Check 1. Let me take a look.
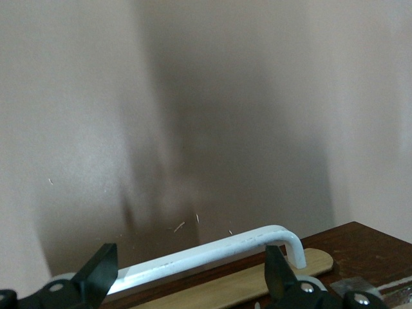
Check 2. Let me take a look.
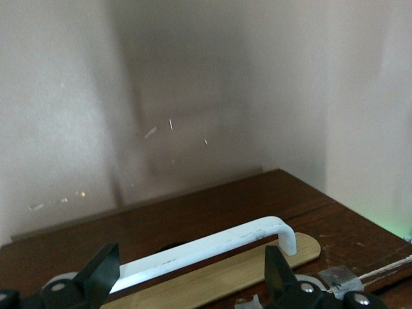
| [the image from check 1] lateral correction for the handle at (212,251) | right |
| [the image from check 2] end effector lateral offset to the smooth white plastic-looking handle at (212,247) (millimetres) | right: 13 |
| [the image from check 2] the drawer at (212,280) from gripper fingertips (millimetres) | 34 |
